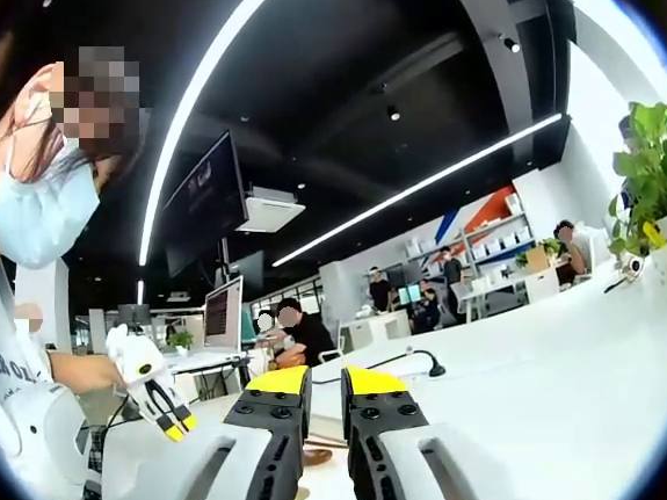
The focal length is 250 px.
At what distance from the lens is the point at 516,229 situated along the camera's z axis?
385.9cm

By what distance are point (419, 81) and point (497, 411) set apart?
9.929 ft

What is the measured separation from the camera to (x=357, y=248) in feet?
20.564

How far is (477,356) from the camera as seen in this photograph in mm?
455

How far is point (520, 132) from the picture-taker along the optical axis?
2.574m

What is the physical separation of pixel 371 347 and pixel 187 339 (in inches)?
103.81

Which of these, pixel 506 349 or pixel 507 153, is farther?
pixel 507 153

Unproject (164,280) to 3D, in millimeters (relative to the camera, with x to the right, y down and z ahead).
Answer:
(-4253, 731, 5078)

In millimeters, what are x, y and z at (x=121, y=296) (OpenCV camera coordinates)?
(-5395, 1137, 4417)

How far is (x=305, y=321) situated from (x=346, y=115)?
242.0 centimetres

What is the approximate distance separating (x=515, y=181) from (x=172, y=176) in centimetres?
616.3

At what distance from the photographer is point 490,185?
4.426m

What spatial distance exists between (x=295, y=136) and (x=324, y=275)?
3.918m

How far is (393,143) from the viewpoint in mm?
3187

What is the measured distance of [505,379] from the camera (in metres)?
0.282

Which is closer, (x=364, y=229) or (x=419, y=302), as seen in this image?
(x=419, y=302)

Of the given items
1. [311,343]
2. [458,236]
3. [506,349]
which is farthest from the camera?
[458,236]

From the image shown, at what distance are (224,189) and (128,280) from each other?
6.288 meters

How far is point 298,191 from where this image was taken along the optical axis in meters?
3.825

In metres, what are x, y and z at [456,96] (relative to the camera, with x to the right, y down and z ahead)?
(1.567, -1.952, 2.381)

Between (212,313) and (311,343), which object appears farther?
(311,343)

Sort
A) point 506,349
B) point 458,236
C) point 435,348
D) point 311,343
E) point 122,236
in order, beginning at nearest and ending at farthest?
point 506,349, point 435,348, point 311,343, point 122,236, point 458,236

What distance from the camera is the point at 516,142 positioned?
315.5cm
